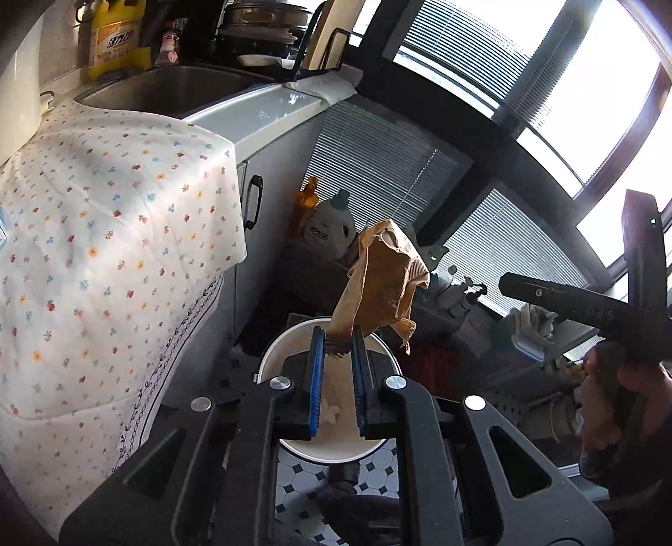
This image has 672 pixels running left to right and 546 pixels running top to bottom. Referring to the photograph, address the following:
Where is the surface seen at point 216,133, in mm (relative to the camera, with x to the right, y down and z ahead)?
(-138, -157, 246)

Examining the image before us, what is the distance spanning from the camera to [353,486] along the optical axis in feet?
2.414

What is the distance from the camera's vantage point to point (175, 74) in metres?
0.374

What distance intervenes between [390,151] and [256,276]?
0.552m

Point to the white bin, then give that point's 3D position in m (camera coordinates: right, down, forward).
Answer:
(269, 357), at (-0.099, 0.131, 0.358)

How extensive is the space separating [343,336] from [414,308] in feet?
2.952

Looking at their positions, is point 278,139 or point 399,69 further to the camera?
point 399,69

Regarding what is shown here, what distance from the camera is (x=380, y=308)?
0.129 m

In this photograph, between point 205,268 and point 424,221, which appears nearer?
point 205,268

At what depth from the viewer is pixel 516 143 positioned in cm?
53.7

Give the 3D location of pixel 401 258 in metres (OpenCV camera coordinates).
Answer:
(0.033, -0.005, 0.127)

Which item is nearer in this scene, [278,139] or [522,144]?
[278,139]

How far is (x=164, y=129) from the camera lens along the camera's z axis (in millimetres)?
205

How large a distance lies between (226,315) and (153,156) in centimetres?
50.8

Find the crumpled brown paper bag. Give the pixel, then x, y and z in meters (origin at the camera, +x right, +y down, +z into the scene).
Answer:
[381,280], at (0.023, 0.006, 0.130)

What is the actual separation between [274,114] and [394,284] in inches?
12.41

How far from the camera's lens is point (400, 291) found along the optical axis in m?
0.128

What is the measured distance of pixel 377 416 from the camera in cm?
6.5

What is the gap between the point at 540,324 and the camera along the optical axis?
2.500ft
